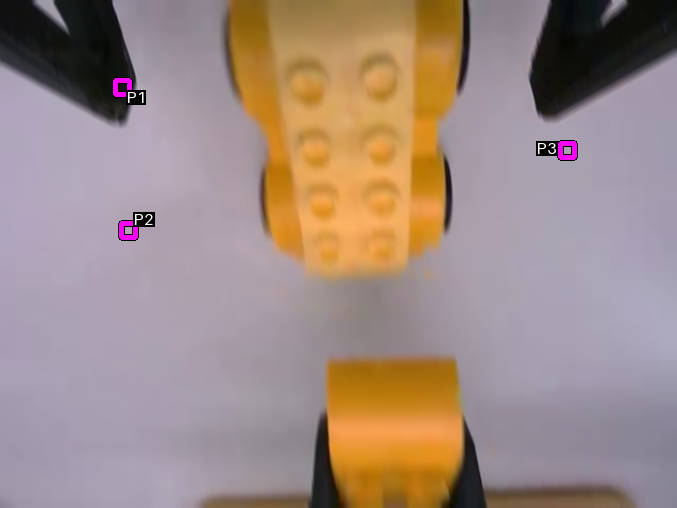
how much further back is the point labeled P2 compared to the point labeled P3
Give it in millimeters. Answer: 30
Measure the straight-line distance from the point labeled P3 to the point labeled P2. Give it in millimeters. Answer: 176
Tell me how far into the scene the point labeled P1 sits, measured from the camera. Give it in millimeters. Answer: 90
